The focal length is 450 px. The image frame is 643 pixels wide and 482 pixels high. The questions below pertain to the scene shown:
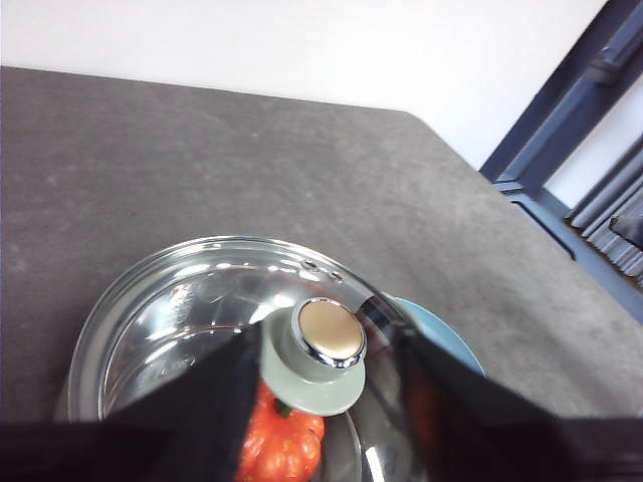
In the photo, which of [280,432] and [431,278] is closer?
[280,432]

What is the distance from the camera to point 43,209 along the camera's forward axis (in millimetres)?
460

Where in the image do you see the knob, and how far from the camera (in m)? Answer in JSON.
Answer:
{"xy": [324, 342], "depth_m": 0.237}

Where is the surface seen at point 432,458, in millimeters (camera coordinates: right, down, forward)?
(23, 48, 101)

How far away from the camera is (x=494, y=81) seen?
4.011ft

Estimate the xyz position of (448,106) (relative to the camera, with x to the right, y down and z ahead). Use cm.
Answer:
(31.5, -35.6, 120.8)

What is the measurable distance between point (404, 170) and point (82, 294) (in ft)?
2.09

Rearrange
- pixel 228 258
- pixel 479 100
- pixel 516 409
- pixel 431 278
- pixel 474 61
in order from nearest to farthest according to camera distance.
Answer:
pixel 516 409
pixel 228 258
pixel 431 278
pixel 474 61
pixel 479 100

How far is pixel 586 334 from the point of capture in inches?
29.63

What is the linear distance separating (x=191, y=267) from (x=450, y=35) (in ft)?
2.99

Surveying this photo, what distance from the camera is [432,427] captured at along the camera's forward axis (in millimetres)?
100

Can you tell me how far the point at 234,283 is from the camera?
0.34 m

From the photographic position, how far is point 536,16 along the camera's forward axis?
110.7 cm

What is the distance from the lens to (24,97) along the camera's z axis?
56.8cm

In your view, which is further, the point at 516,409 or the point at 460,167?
the point at 460,167

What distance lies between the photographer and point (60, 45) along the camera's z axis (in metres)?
0.61

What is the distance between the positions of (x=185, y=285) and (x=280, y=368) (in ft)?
0.36
